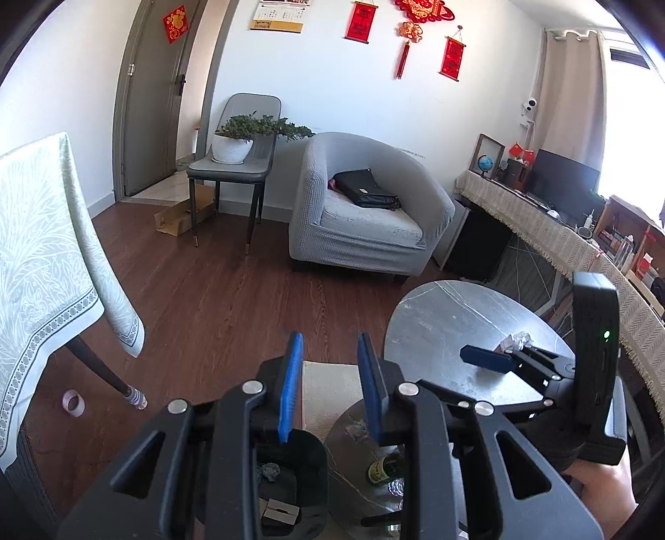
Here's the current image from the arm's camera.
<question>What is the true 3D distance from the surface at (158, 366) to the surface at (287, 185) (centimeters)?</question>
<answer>126.8</answer>
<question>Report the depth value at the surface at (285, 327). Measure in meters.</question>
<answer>0.954</answer>
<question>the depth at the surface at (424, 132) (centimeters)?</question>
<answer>137.6</answer>
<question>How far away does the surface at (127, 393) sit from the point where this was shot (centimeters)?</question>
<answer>46.7</answer>
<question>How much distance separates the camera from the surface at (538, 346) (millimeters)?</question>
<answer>344</answer>
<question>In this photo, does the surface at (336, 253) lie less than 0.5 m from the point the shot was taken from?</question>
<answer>No</answer>
